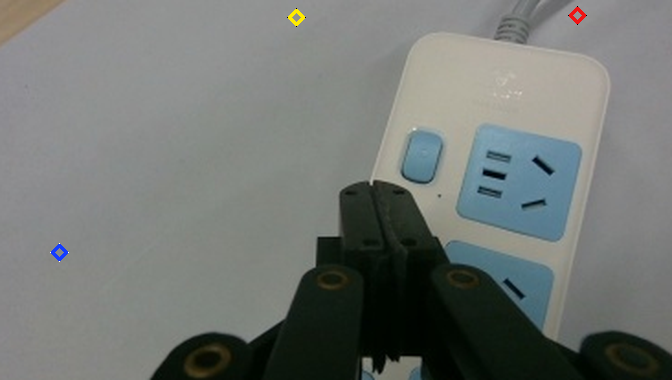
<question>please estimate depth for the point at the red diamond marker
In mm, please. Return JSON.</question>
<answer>{"estimate_mm": 170}</answer>
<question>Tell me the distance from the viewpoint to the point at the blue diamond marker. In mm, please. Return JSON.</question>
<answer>{"estimate_mm": 198}</answer>
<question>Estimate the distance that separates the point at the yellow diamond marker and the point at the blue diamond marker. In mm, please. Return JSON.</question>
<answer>{"estimate_mm": 166}</answer>
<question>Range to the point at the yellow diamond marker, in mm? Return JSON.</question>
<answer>{"estimate_mm": 200}</answer>
